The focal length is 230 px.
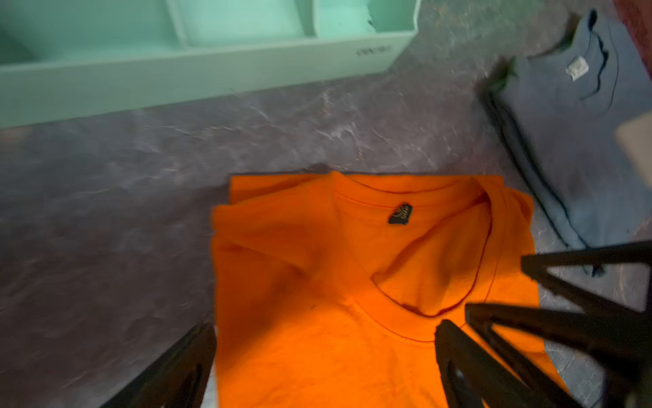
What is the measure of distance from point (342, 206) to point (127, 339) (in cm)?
15.1

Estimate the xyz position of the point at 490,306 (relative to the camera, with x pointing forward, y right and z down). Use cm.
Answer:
(13.2, 9.6, 5.6)

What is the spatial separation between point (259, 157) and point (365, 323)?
134mm

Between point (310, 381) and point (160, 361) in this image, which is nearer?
point (160, 361)

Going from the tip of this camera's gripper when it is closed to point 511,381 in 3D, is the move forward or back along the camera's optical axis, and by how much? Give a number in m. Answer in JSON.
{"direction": "back", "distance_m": 0.032}

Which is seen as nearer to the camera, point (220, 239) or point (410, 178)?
point (220, 239)

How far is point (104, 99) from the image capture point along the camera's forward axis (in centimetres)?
13.6

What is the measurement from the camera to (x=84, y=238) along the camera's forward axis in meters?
0.14

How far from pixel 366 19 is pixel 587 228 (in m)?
0.30

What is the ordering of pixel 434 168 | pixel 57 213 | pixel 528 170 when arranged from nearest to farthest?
pixel 57 213
pixel 434 168
pixel 528 170

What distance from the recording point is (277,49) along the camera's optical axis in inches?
5.62

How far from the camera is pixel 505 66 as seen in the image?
26.1cm

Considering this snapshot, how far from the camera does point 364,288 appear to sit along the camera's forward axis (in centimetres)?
16.3

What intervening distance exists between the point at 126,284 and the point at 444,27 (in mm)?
346

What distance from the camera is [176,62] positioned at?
128 millimetres

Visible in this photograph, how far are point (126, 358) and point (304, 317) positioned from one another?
0.10 m

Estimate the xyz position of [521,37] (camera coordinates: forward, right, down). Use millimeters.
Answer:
(277, 240, -186)

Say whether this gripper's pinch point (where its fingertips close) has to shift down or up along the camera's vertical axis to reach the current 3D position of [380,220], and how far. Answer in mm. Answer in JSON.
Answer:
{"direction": "up", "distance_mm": 37}

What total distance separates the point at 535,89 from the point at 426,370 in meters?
0.28

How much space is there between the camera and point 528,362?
120mm

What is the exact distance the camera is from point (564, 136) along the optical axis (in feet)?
0.79

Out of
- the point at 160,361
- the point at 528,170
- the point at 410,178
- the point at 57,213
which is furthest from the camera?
the point at 528,170

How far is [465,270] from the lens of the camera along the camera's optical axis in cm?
18.9

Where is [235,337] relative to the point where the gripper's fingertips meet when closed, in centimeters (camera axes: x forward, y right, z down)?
(3.8, -5.2, 2.3)

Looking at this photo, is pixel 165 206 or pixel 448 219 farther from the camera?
pixel 448 219

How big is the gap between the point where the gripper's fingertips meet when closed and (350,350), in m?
0.07

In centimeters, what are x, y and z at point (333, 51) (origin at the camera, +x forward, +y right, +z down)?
(16.2, 0.7, -10.0)
